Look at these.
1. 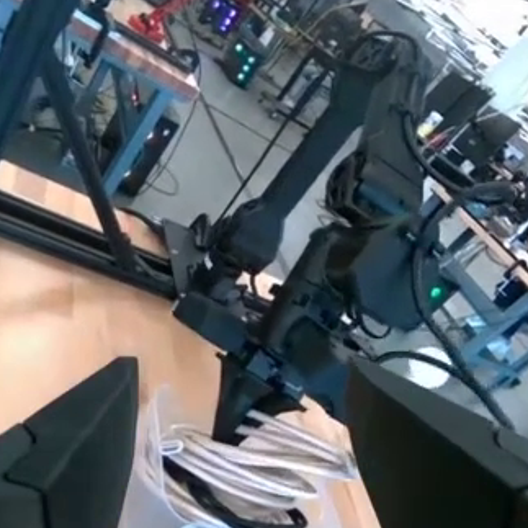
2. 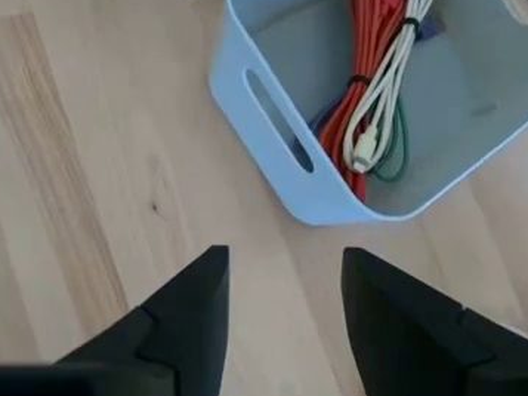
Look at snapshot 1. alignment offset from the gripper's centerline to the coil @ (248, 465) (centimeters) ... right by 3.0; down by 22.3
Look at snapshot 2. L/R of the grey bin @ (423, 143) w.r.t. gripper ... right
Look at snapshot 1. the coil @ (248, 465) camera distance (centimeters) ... 42.5
